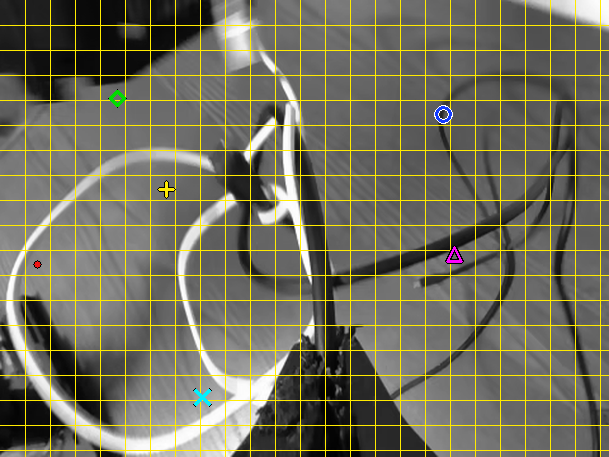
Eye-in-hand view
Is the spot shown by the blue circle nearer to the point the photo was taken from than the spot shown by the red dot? Yep
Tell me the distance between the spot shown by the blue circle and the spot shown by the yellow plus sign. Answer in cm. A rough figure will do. Approximately 40 centimetres
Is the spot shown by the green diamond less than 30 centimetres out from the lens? Nope
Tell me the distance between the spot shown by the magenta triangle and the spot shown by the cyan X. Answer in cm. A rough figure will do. Approximately 33 centimetres
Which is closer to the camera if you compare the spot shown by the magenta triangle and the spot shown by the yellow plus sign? The spot shown by the magenta triangle
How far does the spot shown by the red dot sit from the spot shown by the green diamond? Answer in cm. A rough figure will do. Approximately 32 centimetres
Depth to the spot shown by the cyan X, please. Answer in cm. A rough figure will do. Approximately 48 centimetres
